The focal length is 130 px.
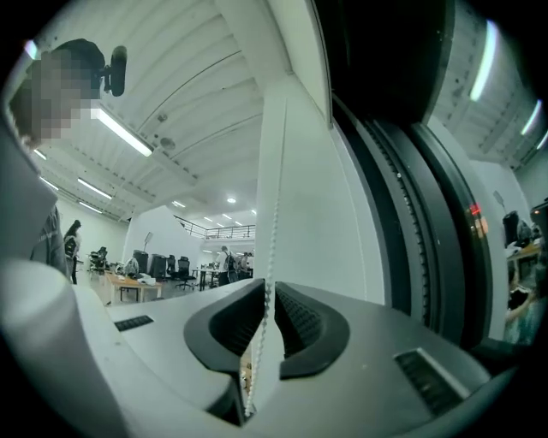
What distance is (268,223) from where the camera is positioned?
276mm

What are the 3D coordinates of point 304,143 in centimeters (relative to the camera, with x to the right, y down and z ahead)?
(9.3, -20.8, 32.5)

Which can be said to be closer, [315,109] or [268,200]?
[268,200]

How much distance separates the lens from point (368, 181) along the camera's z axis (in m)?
0.208

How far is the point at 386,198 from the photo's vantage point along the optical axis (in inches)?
7.20

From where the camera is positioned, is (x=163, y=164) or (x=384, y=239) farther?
(x=163, y=164)

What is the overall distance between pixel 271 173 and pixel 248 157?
172.2cm

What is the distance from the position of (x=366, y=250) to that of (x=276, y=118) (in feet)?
1.663

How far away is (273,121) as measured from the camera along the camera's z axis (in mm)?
416

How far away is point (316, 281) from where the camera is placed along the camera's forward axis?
20.4 cm

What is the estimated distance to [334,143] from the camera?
11.50 inches

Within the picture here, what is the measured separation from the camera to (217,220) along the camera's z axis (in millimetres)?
3829

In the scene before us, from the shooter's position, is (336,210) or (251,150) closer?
(336,210)

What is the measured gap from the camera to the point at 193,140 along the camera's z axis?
4.771ft

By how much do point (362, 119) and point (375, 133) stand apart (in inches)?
2.29

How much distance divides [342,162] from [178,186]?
299.7cm

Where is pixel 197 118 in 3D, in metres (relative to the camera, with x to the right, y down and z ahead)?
(-0.859, -1.164, 1.164)
